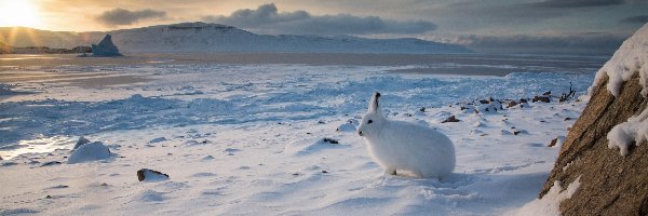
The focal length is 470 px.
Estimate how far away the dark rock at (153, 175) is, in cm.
519.9
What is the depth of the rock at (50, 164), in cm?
697.7
